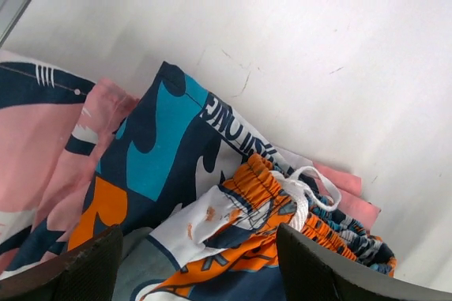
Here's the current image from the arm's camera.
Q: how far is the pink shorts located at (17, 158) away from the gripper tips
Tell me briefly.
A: Estimated at 124 mm.
